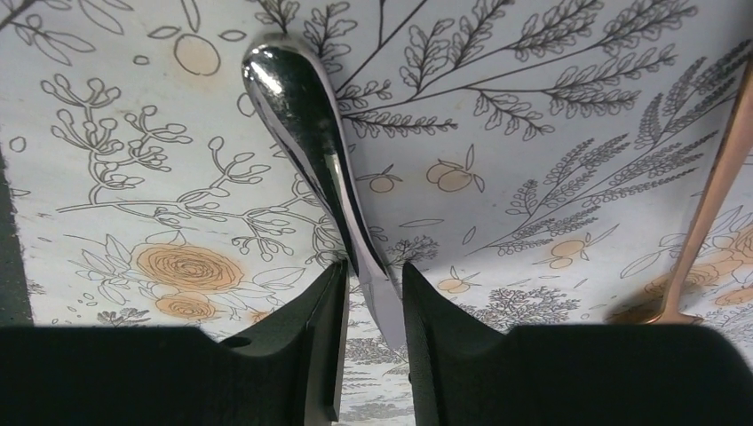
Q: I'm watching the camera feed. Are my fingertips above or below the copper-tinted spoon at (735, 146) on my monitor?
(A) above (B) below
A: (B) below
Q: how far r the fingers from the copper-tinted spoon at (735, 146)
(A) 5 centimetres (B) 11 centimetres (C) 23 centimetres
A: (B) 11 centimetres
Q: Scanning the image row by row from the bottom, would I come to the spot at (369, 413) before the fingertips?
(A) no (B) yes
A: (B) yes
